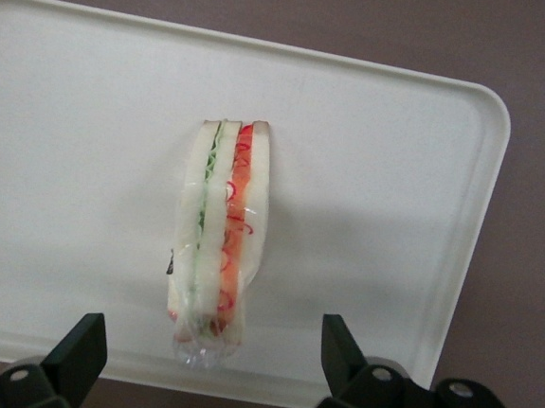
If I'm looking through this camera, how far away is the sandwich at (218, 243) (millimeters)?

approximately 197 millimeters

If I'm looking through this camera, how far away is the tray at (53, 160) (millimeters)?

approximately 263 millimeters

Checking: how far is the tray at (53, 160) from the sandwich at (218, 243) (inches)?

approximately 5.9 inches

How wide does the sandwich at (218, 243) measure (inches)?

approximately 1.9 inches

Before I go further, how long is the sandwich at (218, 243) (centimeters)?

approximately 15.2 centimeters

